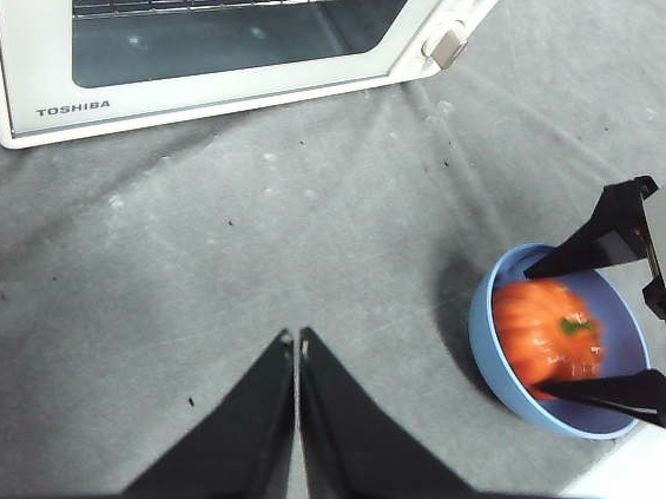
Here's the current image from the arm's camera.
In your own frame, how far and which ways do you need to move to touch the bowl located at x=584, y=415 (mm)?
199 millimeters to the right, 191 millimeters down, 198 millimeters forward.
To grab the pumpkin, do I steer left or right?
Right.
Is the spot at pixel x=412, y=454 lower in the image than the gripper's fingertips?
Yes.
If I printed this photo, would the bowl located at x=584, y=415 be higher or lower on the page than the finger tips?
Lower.
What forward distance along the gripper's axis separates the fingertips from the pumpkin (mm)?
207 millimeters.
